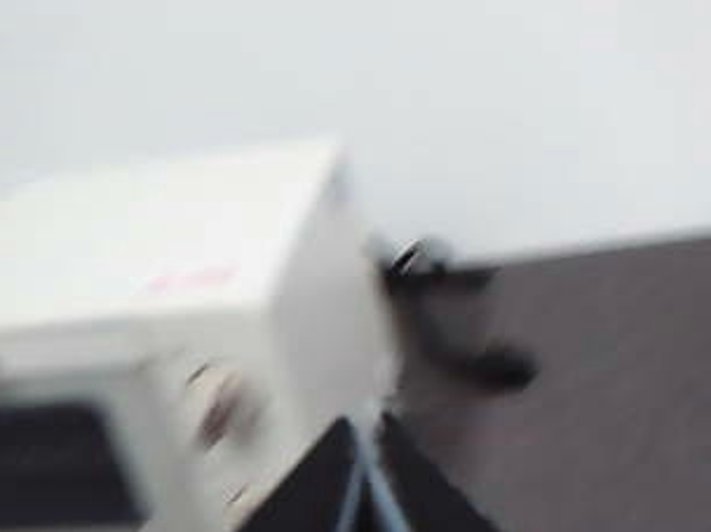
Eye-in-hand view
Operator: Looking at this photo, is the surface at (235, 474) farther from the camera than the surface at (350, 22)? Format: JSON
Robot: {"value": false}
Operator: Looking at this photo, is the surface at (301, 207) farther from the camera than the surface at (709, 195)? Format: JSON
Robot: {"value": false}
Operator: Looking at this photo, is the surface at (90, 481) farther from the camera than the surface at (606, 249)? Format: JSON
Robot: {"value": false}
